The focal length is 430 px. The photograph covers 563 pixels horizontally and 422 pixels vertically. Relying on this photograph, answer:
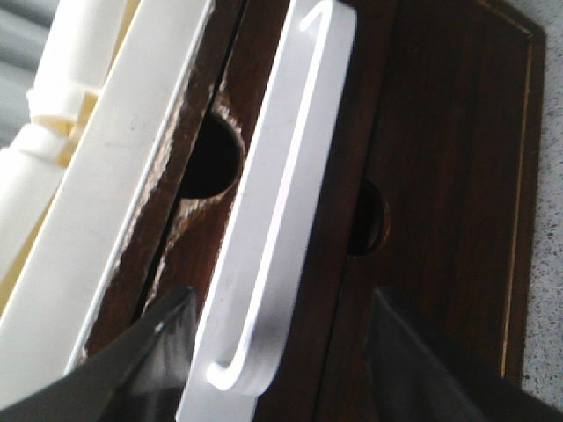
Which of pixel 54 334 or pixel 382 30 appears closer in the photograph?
pixel 54 334

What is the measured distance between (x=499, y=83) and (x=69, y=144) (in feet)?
0.774

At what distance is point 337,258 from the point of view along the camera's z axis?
0.637ft

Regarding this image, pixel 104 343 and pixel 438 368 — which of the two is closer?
pixel 438 368

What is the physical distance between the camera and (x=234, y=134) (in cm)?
19.2

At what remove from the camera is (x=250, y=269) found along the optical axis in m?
0.170

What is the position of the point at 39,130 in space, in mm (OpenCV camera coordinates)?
(-96, -25, 174)

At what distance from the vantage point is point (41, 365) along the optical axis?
0.157 meters

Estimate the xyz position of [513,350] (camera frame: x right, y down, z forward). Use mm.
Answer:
(122, 82, 230)

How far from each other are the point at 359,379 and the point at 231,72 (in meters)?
0.148

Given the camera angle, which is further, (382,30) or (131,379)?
(382,30)

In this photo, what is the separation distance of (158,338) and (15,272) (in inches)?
4.27

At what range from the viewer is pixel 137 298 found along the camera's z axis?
6.55 inches

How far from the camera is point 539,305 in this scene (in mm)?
237

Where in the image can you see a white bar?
(281, 176)

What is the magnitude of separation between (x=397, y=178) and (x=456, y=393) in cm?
15.6

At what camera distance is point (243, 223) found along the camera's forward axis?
0.172 m

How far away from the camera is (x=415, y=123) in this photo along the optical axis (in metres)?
0.228
